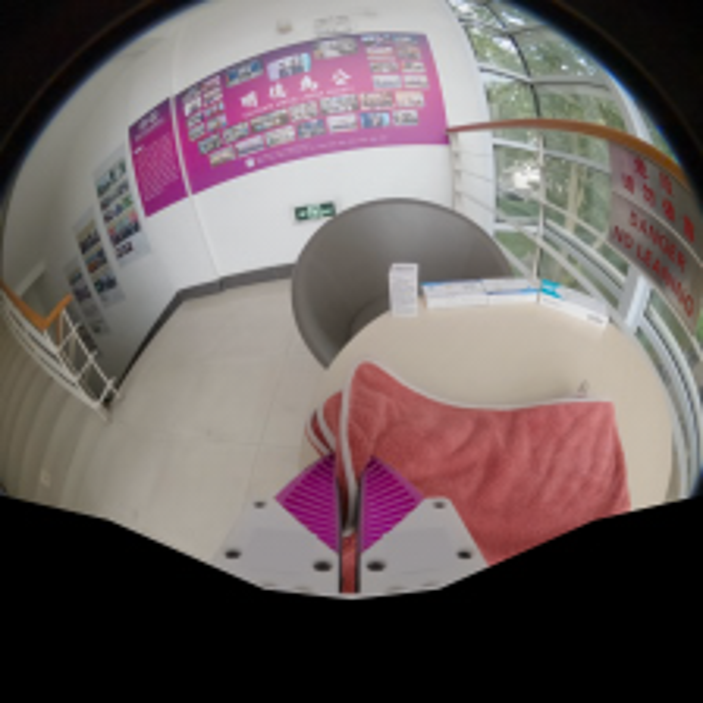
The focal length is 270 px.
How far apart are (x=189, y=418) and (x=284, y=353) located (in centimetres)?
70.3

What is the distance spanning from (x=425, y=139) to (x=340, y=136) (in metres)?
0.642

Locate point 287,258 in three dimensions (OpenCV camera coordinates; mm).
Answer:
(-583, -826, 2339)

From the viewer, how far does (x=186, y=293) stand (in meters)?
2.535

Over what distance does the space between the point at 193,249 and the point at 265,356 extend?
1.550m

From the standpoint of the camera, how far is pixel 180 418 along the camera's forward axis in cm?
133.8

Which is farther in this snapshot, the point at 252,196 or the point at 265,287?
the point at 265,287

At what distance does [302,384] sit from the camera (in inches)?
55.98

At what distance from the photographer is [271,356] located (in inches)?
64.68

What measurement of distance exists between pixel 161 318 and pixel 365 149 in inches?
99.54

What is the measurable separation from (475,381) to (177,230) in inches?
111.16

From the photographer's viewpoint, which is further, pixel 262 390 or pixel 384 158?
pixel 384 158

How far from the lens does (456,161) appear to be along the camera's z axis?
158.6 cm

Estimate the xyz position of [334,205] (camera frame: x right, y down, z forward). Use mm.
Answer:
(-143, -1172, 2005)

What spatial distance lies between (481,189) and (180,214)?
8.783ft

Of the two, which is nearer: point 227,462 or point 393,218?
point 393,218

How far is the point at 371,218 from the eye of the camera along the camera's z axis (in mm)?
966

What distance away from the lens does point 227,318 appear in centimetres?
210.0

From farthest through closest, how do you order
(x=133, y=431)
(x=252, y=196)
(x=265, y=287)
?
(x=265, y=287)
(x=252, y=196)
(x=133, y=431)

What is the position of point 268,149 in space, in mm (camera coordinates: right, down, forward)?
(-661, -1592, 1656)

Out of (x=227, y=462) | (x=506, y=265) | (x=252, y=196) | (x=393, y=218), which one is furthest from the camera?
(x=252, y=196)

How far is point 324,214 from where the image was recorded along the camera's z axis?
6.777ft

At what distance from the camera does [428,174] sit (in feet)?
5.776
